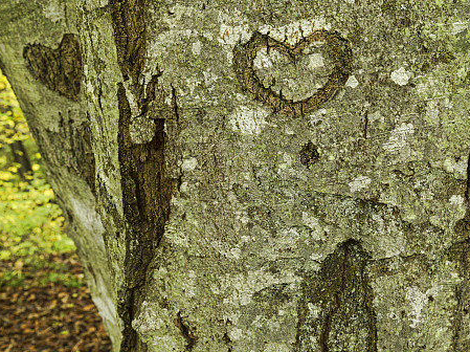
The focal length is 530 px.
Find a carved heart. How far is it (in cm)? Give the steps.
Pixel: (293, 56)
Edges: (236, 73), (351, 65)
Size in pixels = √((351 - 236)² + (73 - 65)²) = 115 px
True size ≈ 14.0 cm
Distance from the camera = focal length × true size / size in pixels = 530 × 14.0 / 115 = 64.5 cm
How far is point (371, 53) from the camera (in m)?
0.640
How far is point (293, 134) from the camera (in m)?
0.652
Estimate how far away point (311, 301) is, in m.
0.700
